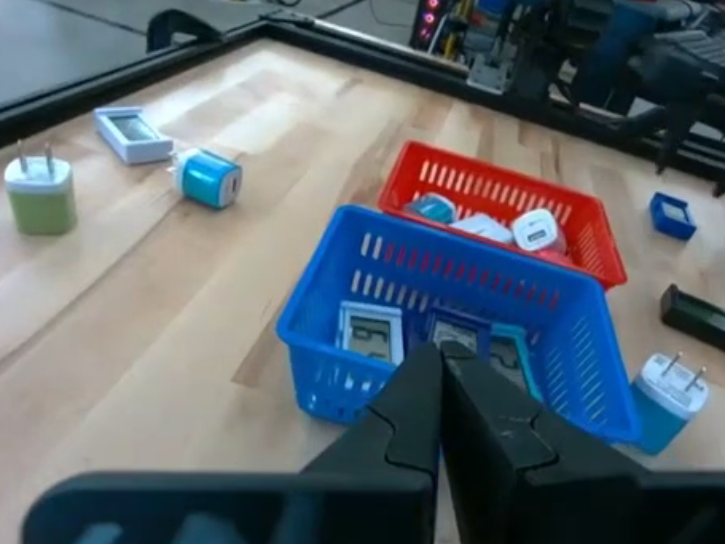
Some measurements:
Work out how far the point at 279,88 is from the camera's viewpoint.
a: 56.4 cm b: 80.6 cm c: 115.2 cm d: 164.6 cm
a
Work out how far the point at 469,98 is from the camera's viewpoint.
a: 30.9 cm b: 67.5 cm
b
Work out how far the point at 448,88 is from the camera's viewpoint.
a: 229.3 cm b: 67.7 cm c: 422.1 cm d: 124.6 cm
b
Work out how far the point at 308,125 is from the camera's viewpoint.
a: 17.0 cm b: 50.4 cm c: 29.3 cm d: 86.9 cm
b
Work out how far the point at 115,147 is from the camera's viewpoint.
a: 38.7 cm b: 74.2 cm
a
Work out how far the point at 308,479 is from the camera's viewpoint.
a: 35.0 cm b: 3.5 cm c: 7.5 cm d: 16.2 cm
b
